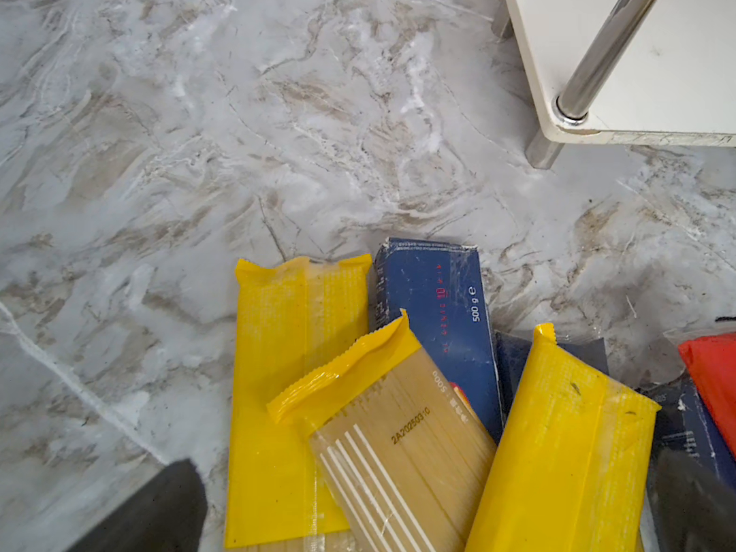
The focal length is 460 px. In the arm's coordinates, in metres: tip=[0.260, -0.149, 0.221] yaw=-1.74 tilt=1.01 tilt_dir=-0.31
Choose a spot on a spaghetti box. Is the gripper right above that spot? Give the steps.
Spaghetti box: at (428, 274)
Where the gripper would land: (363, 497)
Error right in the picture ≈ 0.037 m
Error up in the picture ≈ 0.123 m
Picture right, in the arm's axes = (cos(yaw), sin(yaw)) = (cos(-1.74), sin(-1.74)) = (-0.168, -0.986)
Picture up, in the arm's axes = (-sin(yaw), cos(yaw)) = (0.986, -0.168)
Move = error right × picture right + error up × picture up = 0.037 × (-0.168, -0.986) + 0.123 × (0.986, -0.168) = (0.115, -0.057) m
New position = tip + move = (0.260, -0.149) + (0.115, -0.057) = (0.375, -0.206) m
Distance to move = √(0.115² + (-0.057)²) = 0.128 m
Lined up (within 0.02 m)? 0.128 ≥ 0.02, so no
